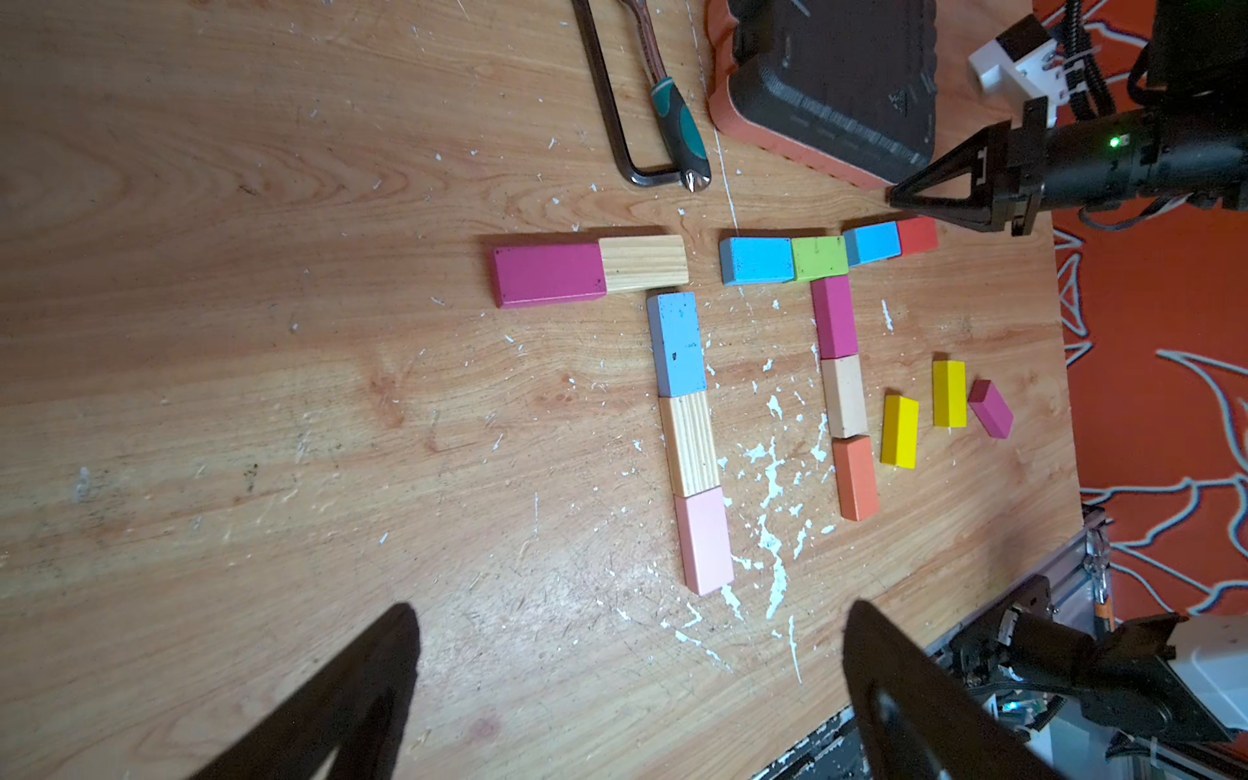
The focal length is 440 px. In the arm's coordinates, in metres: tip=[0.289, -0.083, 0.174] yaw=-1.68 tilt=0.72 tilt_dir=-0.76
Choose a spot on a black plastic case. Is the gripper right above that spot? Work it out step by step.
Black plastic case: at (832, 89)
Where the gripper would land: (492, 500)
Offset right in the image ≈ 0.199 m
Offset up in the image ≈ 0.242 m
Image right, in the arm's axes = (cos(yaw), sin(yaw)) = (cos(-1.68), sin(-1.68)) = (-0.109, -0.994)
Image up, in the arm's axes = (-sin(yaw), cos(yaw)) = (0.994, -0.109)
Move = offset right × image right + offset up × image up = 0.199 × (-0.109, -0.994) + 0.242 × (0.994, -0.109) = (0.219, -0.224) m
New position = tip + move = (0.289, -0.083) + (0.219, -0.224) = (0.508, -0.307) m
Distance to move = √(0.219² + (-0.224)²) = 0.313 m
Lined up (within 0.02 m)? 0.313 ≥ 0.02, so no
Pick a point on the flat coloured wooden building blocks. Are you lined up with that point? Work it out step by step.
Flat coloured wooden building blocks: at (678, 343)
Where the gripper would land: (492, 500)
Offset right in the image ≈ 0.108 m
Offset up in the image ≈ 0.084 m
Image right, in the arm's axes = (cos(yaw), sin(yaw)) = (cos(-1.68), sin(-1.68)) = (-0.109, -0.994)
Image up, in the arm's axes = (-sin(yaw), cos(yaw)) = (0.994, -0.109)
Move = offset right × image right + offset up × image up = 0.108 × (-0.109, -0.994) + 0.084 × (0.994, -0.109) = (0.072, -0.117) m
New position = tip + move = (0.289, -0.083) + (0.072, -0.117) = (0.361, -0.200) m
Distance to move = √(0.072² + (-0.117)²) = 0.137 m
Lined up (within 0.02 m)? 0.137 ≥ 0.02, so no
